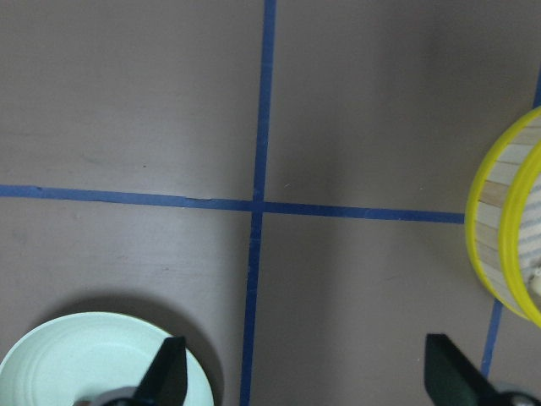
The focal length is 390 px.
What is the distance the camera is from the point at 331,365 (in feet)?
1.27

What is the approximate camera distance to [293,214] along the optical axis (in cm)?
35.4

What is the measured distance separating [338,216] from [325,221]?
0.041ft

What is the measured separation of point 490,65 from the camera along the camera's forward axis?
0.34 metres

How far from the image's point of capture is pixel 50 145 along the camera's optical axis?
0.33 m

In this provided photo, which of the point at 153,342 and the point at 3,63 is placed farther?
the point at 153,342

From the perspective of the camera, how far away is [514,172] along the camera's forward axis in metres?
0.30

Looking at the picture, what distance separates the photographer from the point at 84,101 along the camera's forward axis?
327mm

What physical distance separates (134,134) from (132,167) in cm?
2.8

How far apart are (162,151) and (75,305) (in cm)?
16.7

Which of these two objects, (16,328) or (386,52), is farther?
(16,328)

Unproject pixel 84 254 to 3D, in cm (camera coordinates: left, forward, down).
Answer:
(17.2, 35.3, 4.7)

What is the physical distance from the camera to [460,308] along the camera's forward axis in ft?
1.25

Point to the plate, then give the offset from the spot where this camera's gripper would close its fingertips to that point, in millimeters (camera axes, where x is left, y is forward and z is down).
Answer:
(84, 364), offset (191, 210, 95)

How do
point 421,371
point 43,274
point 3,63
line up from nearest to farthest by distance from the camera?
point 3,63
point 43,274
point 421,371

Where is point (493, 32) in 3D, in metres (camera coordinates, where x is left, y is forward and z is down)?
(-0.186, 0.330, -0.144)

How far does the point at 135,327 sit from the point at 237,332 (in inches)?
3.71

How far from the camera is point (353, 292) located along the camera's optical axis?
0.37 meters
